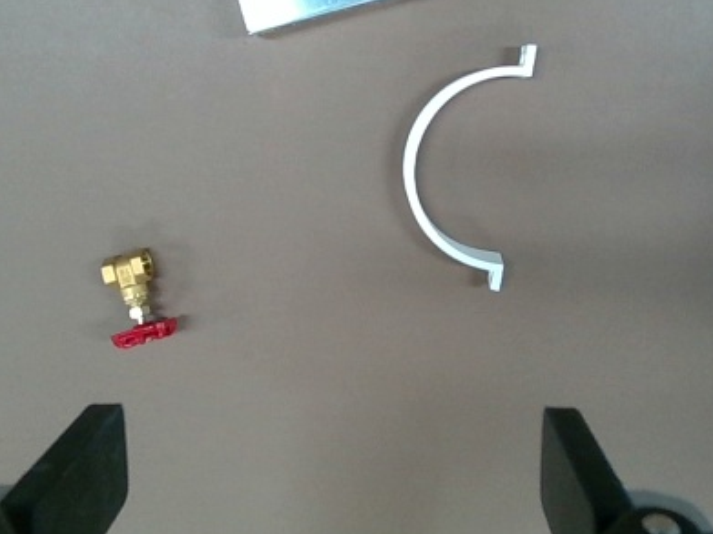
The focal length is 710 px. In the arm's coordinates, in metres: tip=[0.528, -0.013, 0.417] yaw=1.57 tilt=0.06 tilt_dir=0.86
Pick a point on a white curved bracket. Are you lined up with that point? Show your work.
White curved bracket: pixel (475, 257)
Going straight down, the gripper lands at: (340, 189)
Offset right in the picture ≈ 0.106 m
Offset up in the picture ≈ -0.056 m
Picture right, in the arm's axes = (cos(yaw), sin(yaw)) = (cos(1.57), sin(1.57)) = (0.001, 1.000)
Picture up, in the arm's axes = (-sin(yaw), cos(yaw)) = (-1.000, 0.001)
Move = offset right · picture right + offset up · picture up = 0.106 · (0.001, 1.000) + (-0.056) · (-1.000, 0.001) = (0.056, 0.106) m
Target = tip + move = (0.528, -0.013) + (0.056, 0.106) = (0.584, 0.093) m
Distance to move = √(0.056² + 0.106²) = 0.120 m
Lined up (within 0.02 m)? 0.120 ≥ 0.02, so no
